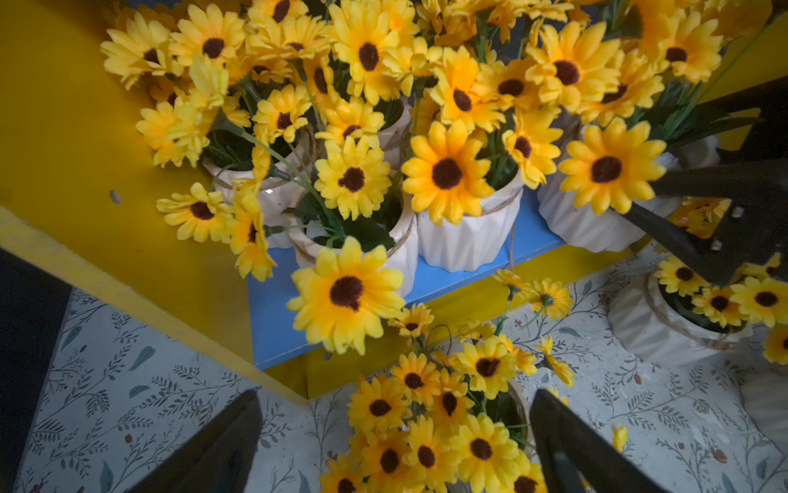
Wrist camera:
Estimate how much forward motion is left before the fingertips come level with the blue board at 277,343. 9.5 centimeters
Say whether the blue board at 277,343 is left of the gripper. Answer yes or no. yes
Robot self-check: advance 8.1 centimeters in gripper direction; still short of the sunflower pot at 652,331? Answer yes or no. yes
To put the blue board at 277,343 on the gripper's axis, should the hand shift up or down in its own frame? down
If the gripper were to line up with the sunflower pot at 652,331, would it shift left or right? right
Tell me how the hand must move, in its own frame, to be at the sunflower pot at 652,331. right 27.6 centimeters / down 12.0 centimeters / forward 16.1 centimeters
